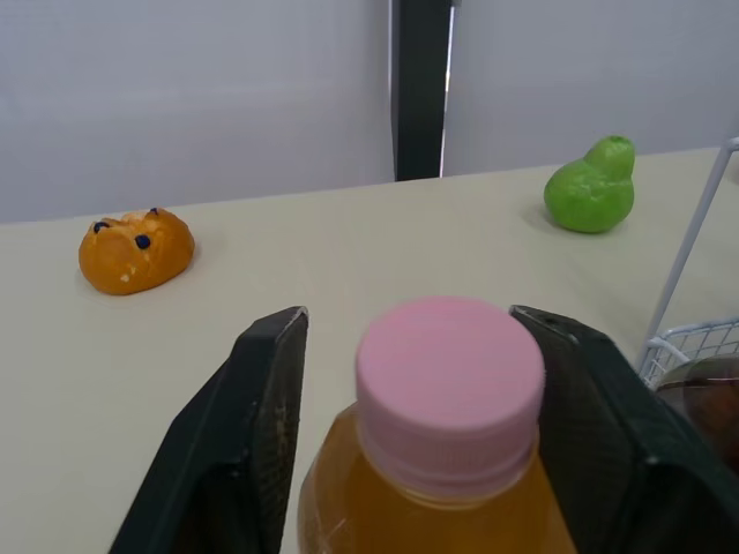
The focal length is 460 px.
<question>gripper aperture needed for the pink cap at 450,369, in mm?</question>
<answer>Around 27 millimeters</answer>
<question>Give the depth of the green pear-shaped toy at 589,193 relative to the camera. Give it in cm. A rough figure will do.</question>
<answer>Around 39 centimeters</answer>
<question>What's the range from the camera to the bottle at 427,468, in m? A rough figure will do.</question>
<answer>Around 0.06 meters</answer>
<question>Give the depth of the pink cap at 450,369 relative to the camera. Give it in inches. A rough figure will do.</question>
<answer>Around 3 inches</answer>
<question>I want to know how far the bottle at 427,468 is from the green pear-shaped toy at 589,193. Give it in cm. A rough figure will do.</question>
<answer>Around 39 centimeters</answer>
